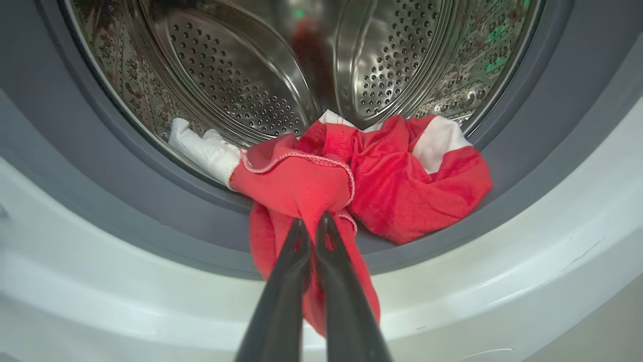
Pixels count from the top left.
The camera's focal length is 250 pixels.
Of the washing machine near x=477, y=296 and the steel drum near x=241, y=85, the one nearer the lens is the washing machine.
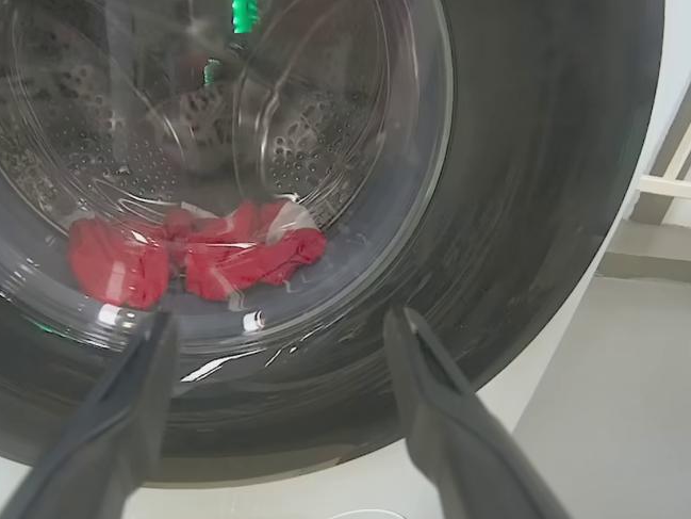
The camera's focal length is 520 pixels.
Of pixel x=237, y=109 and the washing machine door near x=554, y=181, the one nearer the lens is the washing machine door near x=554, y=181.
